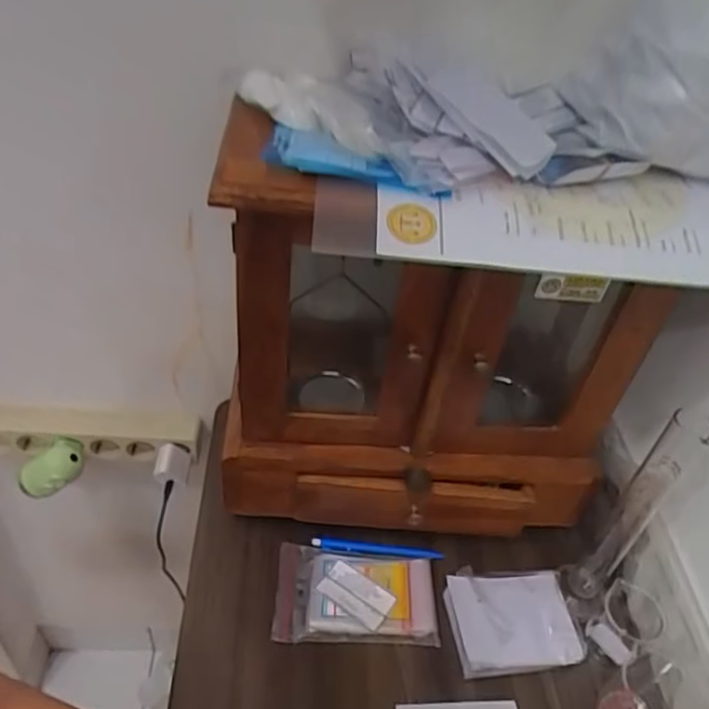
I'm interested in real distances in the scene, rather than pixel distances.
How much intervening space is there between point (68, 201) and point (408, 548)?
1.664 ft

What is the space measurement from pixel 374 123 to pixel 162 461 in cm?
56.4

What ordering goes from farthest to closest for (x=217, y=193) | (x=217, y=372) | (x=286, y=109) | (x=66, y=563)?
1. (x=66, y=563)
2. (x=217, y=372)
3. (x=286, y=109)
4. (x=217, y=193)

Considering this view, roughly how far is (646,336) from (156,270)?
48.5 centimetres

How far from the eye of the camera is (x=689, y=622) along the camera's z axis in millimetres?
538

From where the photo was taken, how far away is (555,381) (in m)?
0.725

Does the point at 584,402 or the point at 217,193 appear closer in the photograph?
the point at 217,193

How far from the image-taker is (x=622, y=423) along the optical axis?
2.272 ft

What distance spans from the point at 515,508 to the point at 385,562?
0.144 m

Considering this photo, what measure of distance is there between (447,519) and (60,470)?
1.549ft

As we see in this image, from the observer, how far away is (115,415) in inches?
32.14

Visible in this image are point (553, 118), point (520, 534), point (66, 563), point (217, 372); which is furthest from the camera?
point (66, 563)

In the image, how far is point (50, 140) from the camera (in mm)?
603

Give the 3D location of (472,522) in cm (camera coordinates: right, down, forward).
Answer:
(12.2, 17.4, 65.1)

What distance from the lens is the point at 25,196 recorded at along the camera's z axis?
25.88 inches

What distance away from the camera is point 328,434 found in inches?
23.94

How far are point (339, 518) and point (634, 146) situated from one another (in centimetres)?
43.6

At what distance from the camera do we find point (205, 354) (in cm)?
75.6

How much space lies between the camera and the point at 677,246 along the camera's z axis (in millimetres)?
420

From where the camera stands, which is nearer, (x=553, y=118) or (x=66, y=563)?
(x=553, y=118)

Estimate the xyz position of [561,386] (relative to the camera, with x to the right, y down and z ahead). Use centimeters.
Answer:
(23.7, 3.7, 72.2)

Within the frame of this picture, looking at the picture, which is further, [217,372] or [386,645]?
[217,372]

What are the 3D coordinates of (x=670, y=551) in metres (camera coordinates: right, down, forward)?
(0.293, 0.183, 0.584)
